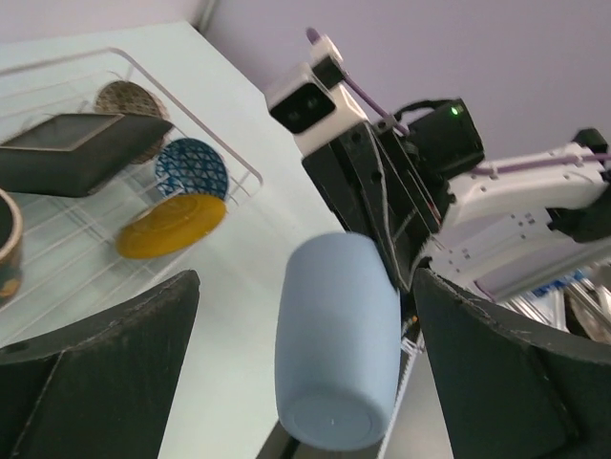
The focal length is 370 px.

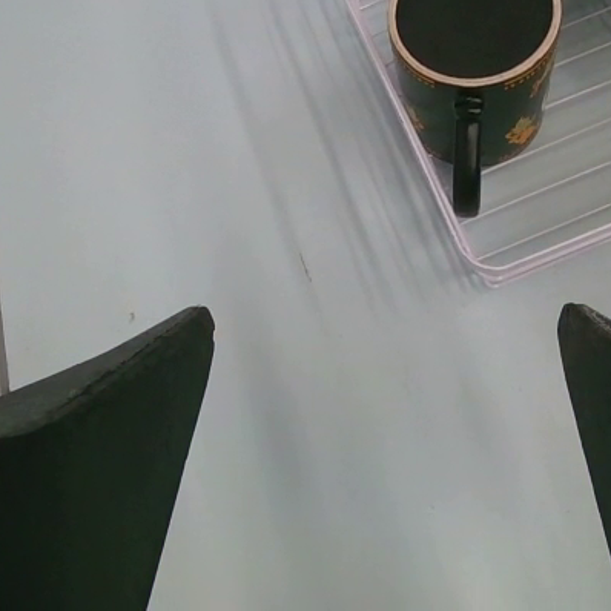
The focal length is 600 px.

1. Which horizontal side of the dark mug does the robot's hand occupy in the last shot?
left
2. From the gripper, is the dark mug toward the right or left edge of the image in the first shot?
left
